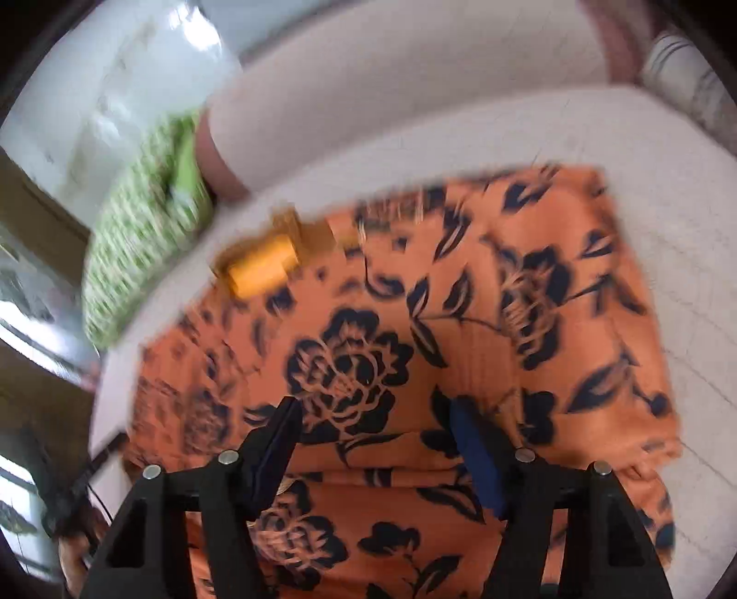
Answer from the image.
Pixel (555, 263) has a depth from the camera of 12.3 centimeters.
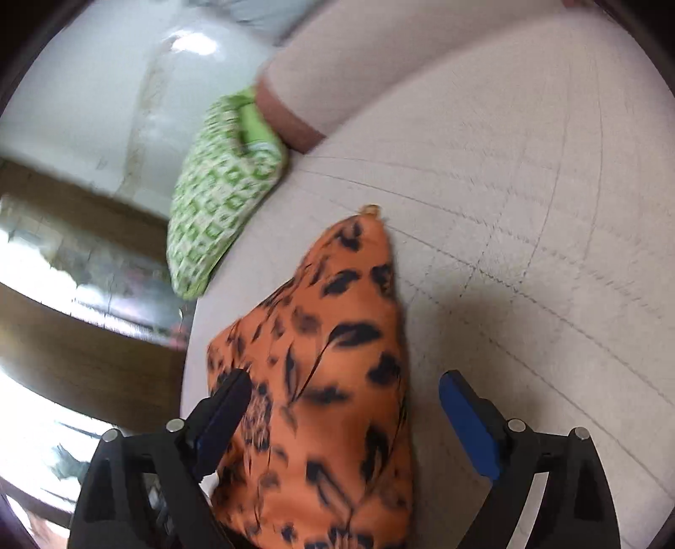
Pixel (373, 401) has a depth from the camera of 12.9 centimeters.
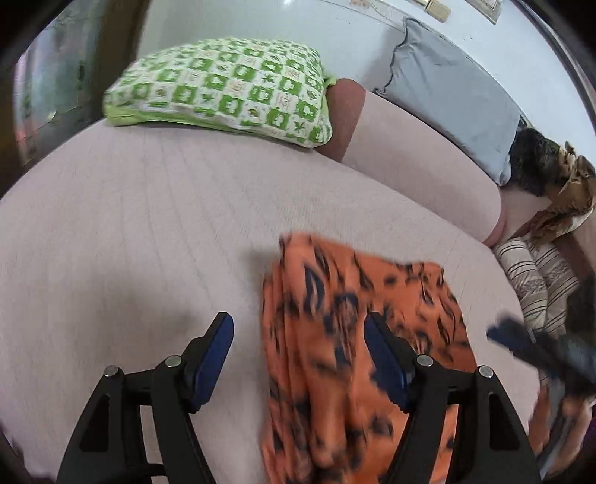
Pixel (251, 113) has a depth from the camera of 37.0 centimeters.
